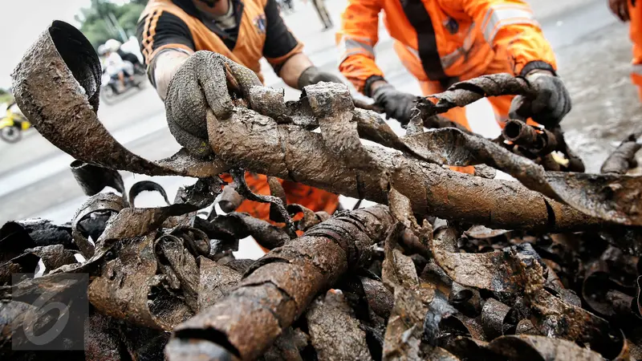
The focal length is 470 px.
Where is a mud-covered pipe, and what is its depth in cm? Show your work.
Pixel: (391, 166)
Opposite edges: (208, 131), (596, 224)
Span in the image = sqrt((596 - 208)^2 + (224 - 131)^2) = 399 px
Physical span ≈ 45.8 cm
Depth = focal length * physical span / span in the image = 470 * 45.8 / 399 = 53.9 cm
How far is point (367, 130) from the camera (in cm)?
52.1
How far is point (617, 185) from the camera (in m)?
0.444
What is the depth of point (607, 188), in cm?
44.9
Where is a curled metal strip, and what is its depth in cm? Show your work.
Pixel: (75, 106)
Opposite edges: (25, 56), (205, 176)
Span in the image = sqrt((205 - 25)^2 + (176 - 56)^2) = 216 px
Physical span ≈ 23.1 cm
Depth = focal length * physical span / span in the image = 470 * 23.1 / 216 = 50.3 cm
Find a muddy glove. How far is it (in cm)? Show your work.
Pixel: (197, 100)
Opposite edges: (187, 150), (206, 51)
Span in the image = sqrt((206 - 187)^2 + (150 - 51)^2) = 101 px
Physical span ≈ 11.8 cm
Depth = focal length * physical span / span in the image = 470 * 11.8 / 101 = 54.9 cm
